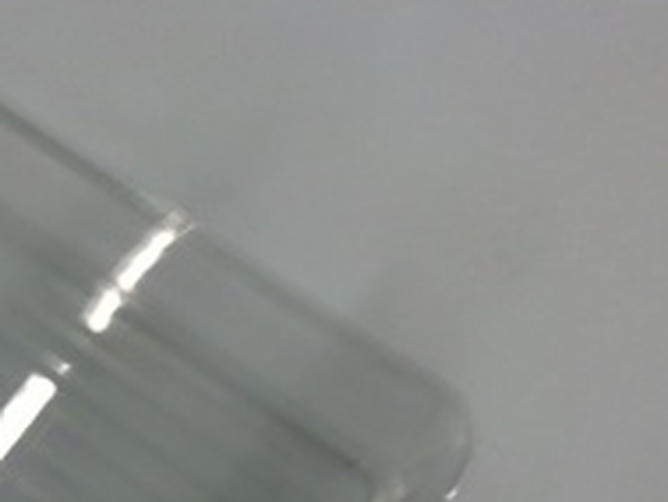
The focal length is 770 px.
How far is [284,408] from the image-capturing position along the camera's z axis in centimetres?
21.7

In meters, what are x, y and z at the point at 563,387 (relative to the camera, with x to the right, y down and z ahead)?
(0.067, 0.040, 0.230)

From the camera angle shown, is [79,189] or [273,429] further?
[79,189]

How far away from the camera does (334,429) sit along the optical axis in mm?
216

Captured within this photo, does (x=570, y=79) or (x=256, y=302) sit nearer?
(x=256, y=302)

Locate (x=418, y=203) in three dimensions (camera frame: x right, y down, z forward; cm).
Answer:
(2.6, -1.5, 25.1)

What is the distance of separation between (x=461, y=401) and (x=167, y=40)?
0.155m

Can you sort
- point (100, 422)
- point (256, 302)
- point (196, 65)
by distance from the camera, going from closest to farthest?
point (100, 422) → point (256, 302) → point (196, 65)

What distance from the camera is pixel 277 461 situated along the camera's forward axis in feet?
0.690

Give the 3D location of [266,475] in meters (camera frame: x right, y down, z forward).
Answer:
(-0.019, 0.062, 0.208)

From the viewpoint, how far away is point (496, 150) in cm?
26.2

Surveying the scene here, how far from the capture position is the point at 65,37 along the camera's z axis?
0.262m

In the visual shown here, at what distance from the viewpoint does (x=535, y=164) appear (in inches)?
10.31

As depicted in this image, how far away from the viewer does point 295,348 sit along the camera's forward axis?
22.5cm

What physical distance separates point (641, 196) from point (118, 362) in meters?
0.175

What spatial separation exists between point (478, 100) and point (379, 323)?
0.089 m

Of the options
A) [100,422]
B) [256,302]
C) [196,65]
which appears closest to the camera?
[100,422]

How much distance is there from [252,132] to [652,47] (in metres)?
0.146

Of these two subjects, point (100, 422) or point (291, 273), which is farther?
point (291, 273)

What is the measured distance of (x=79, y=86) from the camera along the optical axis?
254 mm

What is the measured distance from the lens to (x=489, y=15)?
11.26 inches

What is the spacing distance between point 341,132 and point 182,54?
6.1cm

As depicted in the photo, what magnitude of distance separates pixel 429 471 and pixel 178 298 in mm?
89
